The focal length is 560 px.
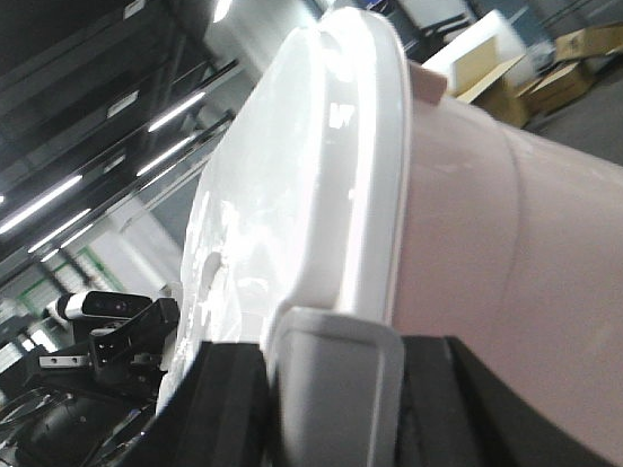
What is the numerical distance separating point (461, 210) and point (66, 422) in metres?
0.444

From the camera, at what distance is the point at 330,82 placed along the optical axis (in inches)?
4.47

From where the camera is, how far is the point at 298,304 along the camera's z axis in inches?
4.16

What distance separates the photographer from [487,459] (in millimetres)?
79

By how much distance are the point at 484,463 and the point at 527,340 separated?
0.073 m

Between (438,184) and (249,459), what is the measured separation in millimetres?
79

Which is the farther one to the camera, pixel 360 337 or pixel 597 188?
pixel 597 188

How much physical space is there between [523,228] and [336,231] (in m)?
0.070

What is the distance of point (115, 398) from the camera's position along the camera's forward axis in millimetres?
419

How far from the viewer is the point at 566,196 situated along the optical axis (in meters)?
0.162

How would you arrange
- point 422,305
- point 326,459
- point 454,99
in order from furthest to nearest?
point 454,99
point 422,305
point 326,459

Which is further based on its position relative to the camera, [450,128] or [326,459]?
[450,128]

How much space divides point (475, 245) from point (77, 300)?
37.9 centimetres

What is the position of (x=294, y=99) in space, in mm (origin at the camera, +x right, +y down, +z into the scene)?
(-4, -33, 138)

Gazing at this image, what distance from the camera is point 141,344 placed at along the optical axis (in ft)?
1.326

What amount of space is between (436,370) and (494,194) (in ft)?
0.224

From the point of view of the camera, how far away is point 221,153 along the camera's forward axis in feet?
0.734

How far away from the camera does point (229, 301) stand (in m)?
0.161

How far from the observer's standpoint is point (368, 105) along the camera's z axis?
0.347 feet

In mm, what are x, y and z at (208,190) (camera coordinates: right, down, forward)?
(-42, -18, 230)

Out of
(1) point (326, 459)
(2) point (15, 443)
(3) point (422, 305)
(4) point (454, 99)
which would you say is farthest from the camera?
(2) point (15, 443)

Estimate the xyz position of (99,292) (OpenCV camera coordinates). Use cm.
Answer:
(-16.9, 4.7, 45.3)

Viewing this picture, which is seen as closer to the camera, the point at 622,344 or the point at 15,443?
the point at 622,344
